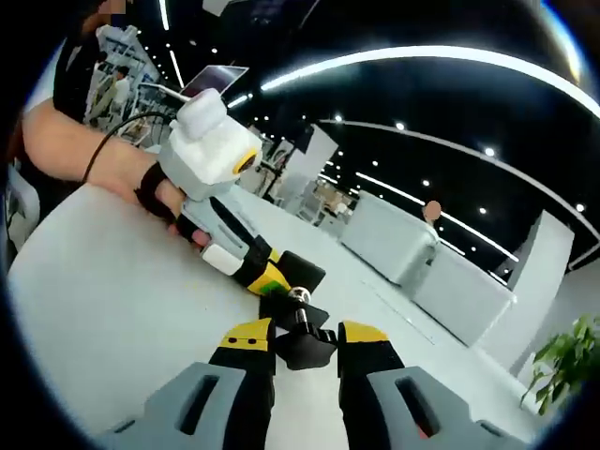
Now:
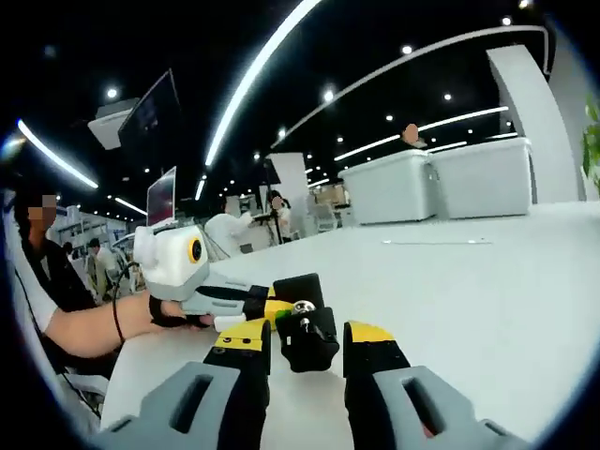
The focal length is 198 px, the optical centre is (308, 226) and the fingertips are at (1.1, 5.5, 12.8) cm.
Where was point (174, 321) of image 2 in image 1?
[160, 209]
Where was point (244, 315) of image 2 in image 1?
[242, 262]
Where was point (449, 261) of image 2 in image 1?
[403, 335]
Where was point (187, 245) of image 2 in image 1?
[246, 153]
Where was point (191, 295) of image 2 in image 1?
[203, 200]
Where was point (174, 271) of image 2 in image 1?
[215, 167]
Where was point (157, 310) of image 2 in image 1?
[152, 184]
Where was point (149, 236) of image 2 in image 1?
[219, 112]
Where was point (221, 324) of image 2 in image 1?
[213, 255]
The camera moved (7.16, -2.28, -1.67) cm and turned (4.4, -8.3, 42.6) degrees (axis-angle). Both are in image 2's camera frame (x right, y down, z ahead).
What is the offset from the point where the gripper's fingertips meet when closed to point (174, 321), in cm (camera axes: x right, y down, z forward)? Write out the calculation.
In image 1: (160, 209)
Lens distortion: too large to triangulate
Depth by eye: about 16.0 cm
Right of the camera: about -14.5 cm
Down from the camera: about 10.2 cm
From the fingertips = (right, down, depth) - fingertips = (-14.5, 10.2, 16.0) - (1.1, 5.5, 12.8) = (-15.6, 4.7, 3.2) cm
Is that point where the fingertips would close? no
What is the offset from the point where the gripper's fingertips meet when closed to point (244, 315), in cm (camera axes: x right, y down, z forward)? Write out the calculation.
In image 1: (242, 262)
Lens distortion: too large to triangulate
Depth by eye: about 16.6 cm
Right of the camera: about -6.1 cm
Down from the camera: about 8.3 cm
From the fingertips = (right, down, depth) - fingertips = (-6.1, 8.3, 16.6) - (1.1, 5.5, 12.8) = (-7.2, 2.8, 3.8) cm
Is that point where the fingertips would close? no
